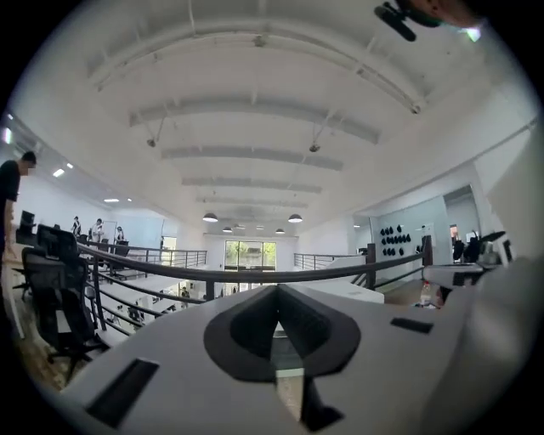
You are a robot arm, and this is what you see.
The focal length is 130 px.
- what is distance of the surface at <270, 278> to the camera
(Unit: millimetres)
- 864 millimetres
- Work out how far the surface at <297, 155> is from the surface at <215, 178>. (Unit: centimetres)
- 297.6 centimetres
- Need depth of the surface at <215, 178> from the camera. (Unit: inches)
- 171.0 inches
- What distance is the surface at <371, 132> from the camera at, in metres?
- 2.169 metres
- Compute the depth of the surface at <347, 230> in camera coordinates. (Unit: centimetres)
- 386.9 centimetres
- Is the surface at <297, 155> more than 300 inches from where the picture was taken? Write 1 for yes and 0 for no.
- 0
